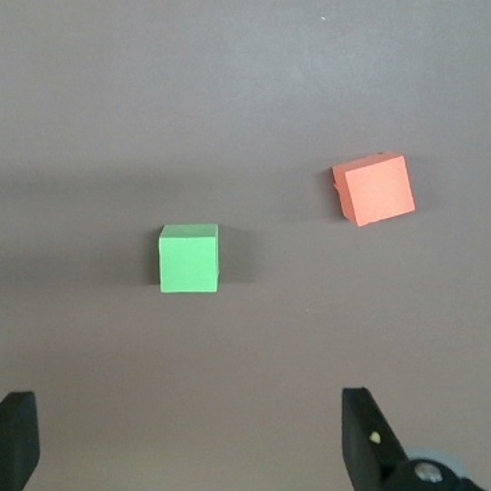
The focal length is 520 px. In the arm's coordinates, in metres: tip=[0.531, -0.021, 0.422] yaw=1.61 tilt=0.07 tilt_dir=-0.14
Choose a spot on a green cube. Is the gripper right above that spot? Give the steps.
Green cube: pixel (190, 257)
Spot straight below the gripper: (216, 192)
Offset right in the image ~ -0.026 m
Offset up in the image ~ -0.059 m
Image right, in the arm's axes = (cos(yaw), sin(yaw)) = (cos(1.61), sin(1.61)) = (-0.039, 0.999)
Image up, in the arm's axes = (-sin(yaw), cos(yaw)) = (-0.999, -0.039)
Move = offset right * image right + offset up * image up = -0.026 * (-0.039, 0.999) + (-0.059) * (-0.999, -0.039) = (0.060, -0.024) m
Goal = tip + move = (0.531, -0.021) + (0.060, -0.024) = (0.591, -0.045) m
Distance to move = sqrt(0.060**2 + (-0.024)**2) = 0.065 m
Lined up (within 0.02 m)? 0.065 >= 0.02, so no
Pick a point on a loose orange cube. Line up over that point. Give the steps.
Loose orange cube: pixel (373, 189)
Spot straight below the gripper: (216, 192)
Offset right in the image ~ 0.160 m
Offset up in the image ~ 0.011 m
Image right, in the arm's axes = (cos(yaw), sin(yaw)) = (cos(1.61), sin(1.61)) = (-0.039, 0.999)
Image up, in the arm's axes = (-sin(yaw), cos(yaw)) = (-0.999, -0.039)
Move = offset right * image right + offset up * image up = 0.160 * (-0.039, 0.999) + 0.011 * (-0.999, -0.039) = (-0.017, 0.159) m
Goal = tip + move = (0.531, -0.021) + (-0.017, 0.159) = (0.514, 0.138) m
Distance to move = sqrt((-0.017)**2 + 0.159**2) = 0.160 m
Lined up before the move (within 0.02 m)? 0.160 >= 0.02, so no
